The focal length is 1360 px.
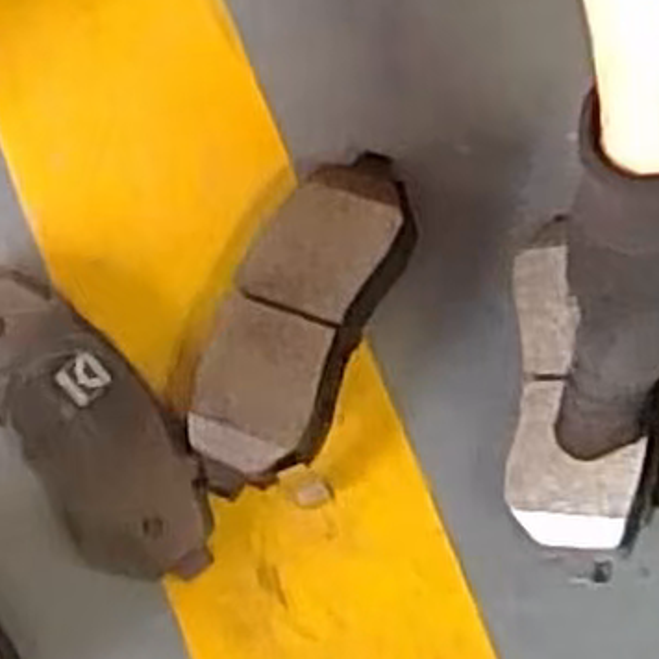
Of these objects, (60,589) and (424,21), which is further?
(424,21)

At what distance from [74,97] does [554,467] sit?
0.723 feet

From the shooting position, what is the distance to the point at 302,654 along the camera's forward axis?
47.5cm

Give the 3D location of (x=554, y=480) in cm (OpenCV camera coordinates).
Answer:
(7.6, 5.1, 46.7)

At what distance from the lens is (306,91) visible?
512 mm

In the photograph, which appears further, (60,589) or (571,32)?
(571,32)

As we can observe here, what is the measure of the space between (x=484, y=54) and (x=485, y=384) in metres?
0.13

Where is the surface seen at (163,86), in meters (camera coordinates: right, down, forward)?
(-0.062, -0.091, 0.507)

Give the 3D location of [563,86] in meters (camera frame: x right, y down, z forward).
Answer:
(0.087, -0.091, 0.513)

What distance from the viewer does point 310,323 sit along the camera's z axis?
465 mm

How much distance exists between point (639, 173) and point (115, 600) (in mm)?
231

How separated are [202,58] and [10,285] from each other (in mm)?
113

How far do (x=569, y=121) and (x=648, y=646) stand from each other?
0.19 meters

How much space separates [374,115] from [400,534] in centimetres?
15.6

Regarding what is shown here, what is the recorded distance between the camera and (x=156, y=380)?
1.586ft

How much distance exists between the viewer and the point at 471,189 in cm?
51.0

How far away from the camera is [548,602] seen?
48.3cm

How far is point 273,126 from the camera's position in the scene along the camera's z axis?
1.667 ft

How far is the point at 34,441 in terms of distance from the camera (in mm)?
471

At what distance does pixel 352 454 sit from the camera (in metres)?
0.49
